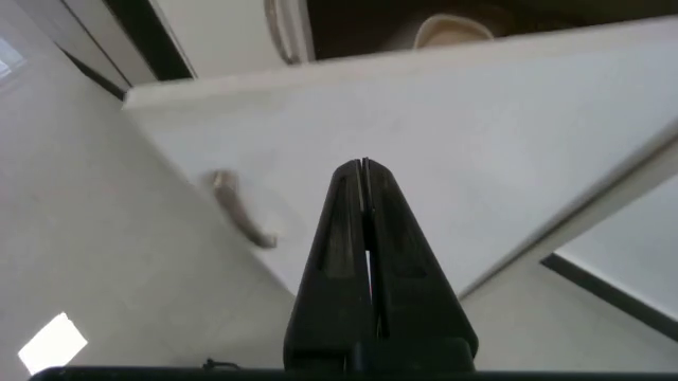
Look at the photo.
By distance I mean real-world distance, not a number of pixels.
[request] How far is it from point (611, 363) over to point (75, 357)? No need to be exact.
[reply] Best guess: 1332 millimeters.
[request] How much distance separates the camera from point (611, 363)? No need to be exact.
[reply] About 806 millimeters from the camera.
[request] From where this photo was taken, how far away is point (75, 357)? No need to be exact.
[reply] 891 millimeters.
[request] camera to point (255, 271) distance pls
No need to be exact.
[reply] Maybe 962 millimeters.
